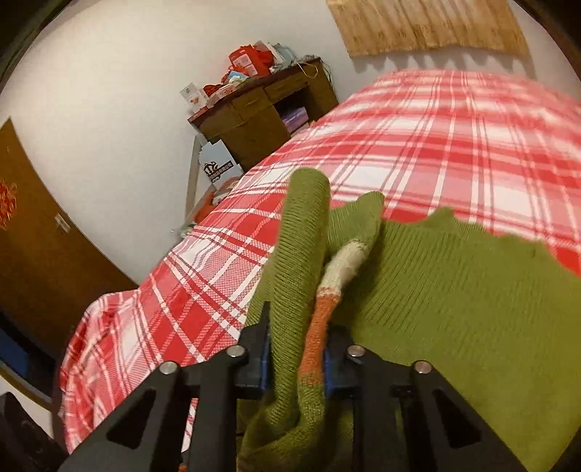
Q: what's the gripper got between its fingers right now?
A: a bunched-up fold of green fabric
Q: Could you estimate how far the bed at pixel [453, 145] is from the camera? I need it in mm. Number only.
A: 205
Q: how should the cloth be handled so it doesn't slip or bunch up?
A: keep a firm pinch on a fold and move it slowly so the rest can trail along freely.
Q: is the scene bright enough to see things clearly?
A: yes, it's well lit
